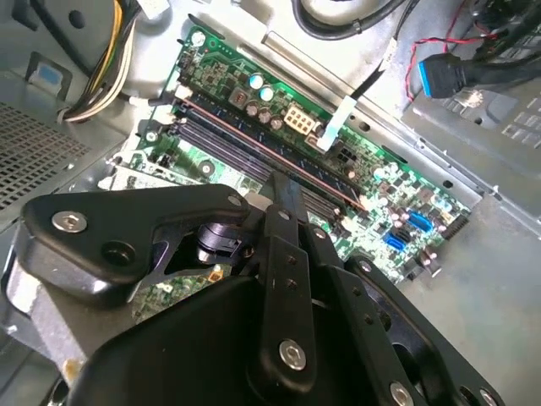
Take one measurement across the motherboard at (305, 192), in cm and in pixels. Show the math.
Actual size: about 23.5 cm
Endpoints: (167, 113), (439, 270)
Apparent size = sqrt((439 - 167)^2 + (270 - 113)^2) = 314 px
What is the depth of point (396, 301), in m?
0.104
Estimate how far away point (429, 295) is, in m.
0.265
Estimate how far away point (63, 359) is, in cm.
6.2
